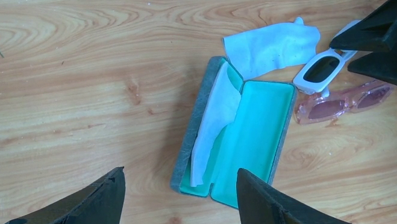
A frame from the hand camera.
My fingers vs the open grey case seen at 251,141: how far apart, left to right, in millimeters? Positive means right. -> 85
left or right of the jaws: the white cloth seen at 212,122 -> right
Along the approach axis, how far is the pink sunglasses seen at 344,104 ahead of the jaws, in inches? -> 7.0
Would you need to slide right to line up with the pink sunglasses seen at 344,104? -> Yep.
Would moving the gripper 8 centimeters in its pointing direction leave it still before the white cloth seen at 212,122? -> Yep.
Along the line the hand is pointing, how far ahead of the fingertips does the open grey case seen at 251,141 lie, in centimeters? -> 12.2
